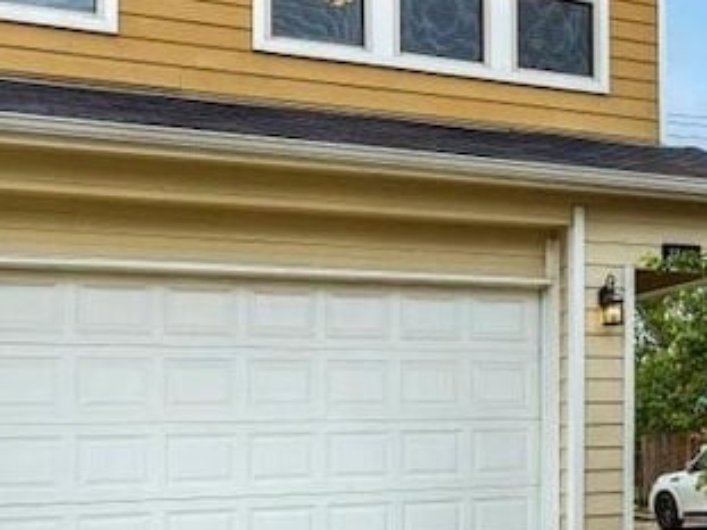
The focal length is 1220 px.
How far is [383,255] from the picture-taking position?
7.95 meters

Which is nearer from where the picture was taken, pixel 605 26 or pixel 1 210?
pixel 1 210

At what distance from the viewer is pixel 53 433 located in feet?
23.4

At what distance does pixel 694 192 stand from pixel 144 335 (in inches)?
151

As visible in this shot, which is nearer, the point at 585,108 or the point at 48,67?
the point at 48,67

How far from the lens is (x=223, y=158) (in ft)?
23.1

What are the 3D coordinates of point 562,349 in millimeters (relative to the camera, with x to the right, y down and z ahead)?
(1422, 569, 8316)

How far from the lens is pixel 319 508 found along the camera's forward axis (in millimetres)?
7757

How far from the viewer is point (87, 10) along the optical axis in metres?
7.77

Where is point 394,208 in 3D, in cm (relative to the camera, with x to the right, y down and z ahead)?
(26, -36, 777)

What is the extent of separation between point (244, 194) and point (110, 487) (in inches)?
74.1

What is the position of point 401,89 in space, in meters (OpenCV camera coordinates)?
(0.34, -1.25, 8.62)

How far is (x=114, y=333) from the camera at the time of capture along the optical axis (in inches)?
287

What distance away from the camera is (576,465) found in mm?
8210

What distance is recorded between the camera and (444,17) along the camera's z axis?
8.81m

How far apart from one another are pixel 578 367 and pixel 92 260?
3293 mm

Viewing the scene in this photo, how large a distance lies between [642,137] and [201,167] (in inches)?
154

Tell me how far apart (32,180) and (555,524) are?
4.09 meters

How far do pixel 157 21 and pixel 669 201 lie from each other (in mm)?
3706

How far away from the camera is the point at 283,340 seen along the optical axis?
7.71 meters

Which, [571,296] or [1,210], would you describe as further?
[571,296]
